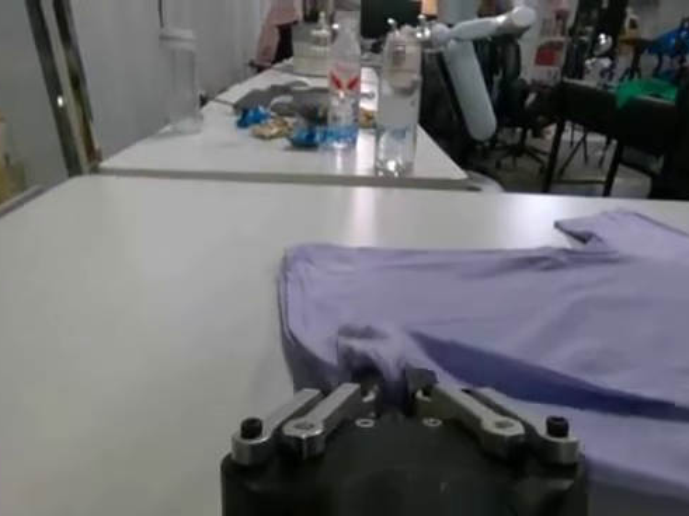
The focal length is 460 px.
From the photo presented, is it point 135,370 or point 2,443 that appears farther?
point 135,370

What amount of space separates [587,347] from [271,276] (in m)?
0.275

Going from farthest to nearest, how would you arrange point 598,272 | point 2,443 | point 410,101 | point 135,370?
point 410,101
point 598,272
point 135,370
point 2,443

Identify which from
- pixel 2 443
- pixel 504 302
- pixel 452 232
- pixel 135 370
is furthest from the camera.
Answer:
pixel 452 232

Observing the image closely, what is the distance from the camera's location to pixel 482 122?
2.271 m

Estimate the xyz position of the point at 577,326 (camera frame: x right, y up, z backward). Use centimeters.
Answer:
(19.1, -5.6, -37.1)

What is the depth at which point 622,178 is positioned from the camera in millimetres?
3534

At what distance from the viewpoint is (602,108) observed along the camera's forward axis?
251.0 centimetres

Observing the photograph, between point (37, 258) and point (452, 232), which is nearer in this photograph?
point (37, 258)

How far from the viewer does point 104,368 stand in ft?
1.044

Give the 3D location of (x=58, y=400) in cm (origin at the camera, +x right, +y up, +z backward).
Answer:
(-17.8, -8.9, -29.1)

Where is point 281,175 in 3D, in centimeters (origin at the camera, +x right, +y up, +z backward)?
(-9.9, 12.9, -73.7)

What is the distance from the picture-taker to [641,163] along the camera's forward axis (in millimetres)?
2797

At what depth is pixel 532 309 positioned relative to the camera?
39.2 cm

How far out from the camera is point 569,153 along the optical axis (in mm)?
3821

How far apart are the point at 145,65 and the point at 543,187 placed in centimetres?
269.2

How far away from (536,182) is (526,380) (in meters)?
3.508

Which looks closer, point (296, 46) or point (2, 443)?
point (2, 443)

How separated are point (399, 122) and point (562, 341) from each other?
0.484 m

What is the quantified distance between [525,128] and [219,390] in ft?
12.832

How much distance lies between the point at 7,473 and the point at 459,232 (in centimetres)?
46.0

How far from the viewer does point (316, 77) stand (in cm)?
213.3

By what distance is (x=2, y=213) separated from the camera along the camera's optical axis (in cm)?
71.0
